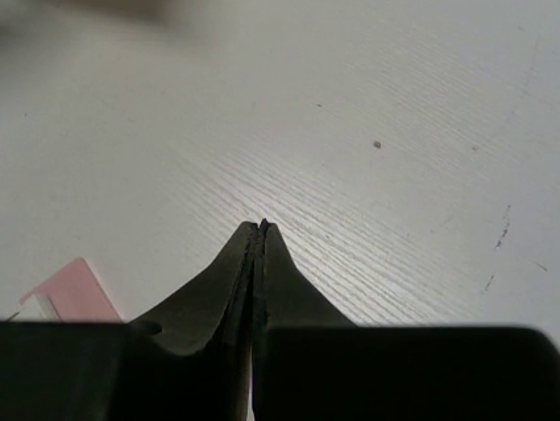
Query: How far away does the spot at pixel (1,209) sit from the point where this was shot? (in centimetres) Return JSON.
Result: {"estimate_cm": 40.5}
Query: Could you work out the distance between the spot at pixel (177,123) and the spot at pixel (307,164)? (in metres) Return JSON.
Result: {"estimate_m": 0.111}
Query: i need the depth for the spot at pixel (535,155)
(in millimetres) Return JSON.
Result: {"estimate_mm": 383}
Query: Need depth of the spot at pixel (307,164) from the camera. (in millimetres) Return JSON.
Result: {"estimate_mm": 395}
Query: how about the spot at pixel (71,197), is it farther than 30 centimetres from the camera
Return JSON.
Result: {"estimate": true}
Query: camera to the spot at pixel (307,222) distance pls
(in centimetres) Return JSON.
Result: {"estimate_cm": 38.3}
